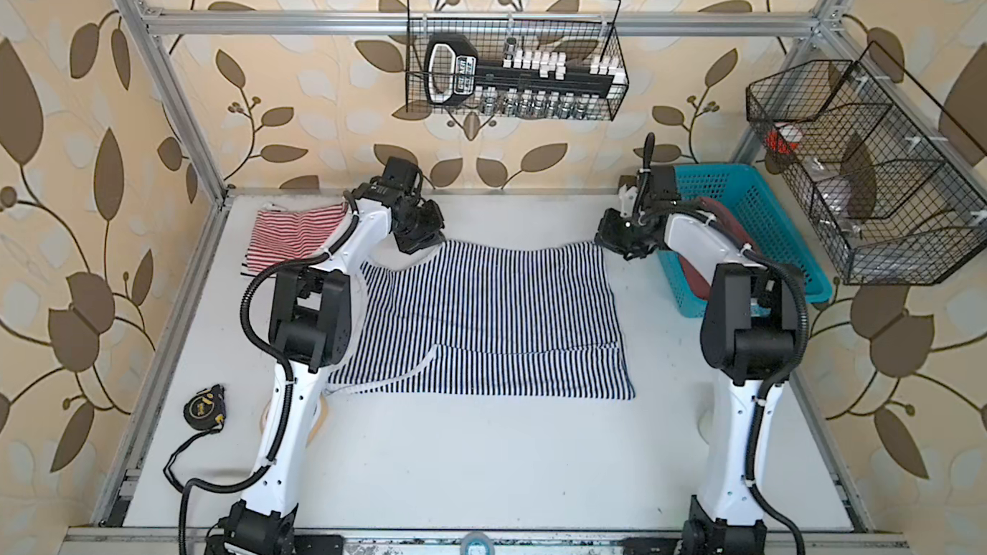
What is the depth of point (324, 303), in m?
0.656
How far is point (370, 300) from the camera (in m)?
1.044
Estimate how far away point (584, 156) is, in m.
1.192
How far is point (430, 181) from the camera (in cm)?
124.3
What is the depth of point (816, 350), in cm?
97.6
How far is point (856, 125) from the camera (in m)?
0.821
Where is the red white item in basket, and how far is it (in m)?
(791, 134), 0.885 m
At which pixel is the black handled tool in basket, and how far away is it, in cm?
(455, 74), 85.3 cm
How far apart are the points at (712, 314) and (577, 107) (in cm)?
42.1
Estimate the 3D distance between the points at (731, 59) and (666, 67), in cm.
12.1
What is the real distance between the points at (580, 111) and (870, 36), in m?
0.470
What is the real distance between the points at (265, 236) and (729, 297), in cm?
82.8
